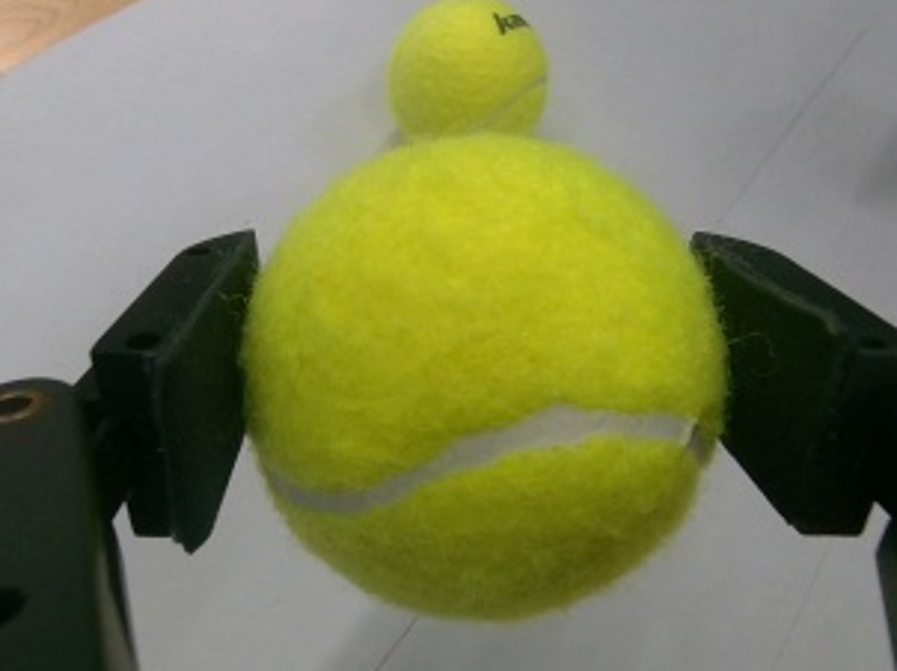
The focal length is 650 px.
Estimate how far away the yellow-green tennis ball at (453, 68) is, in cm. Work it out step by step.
True span ≈ 6.0 cm
Endpoints: (390, 68), (545, 68)
Span in the image = 545 − 390 = 155 px
Distance = focal length × true span / span in the image = 650 × 6.0 / 155 = 25.2 cm
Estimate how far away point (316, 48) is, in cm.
32.2
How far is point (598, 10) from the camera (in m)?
0.36
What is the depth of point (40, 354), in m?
0.23
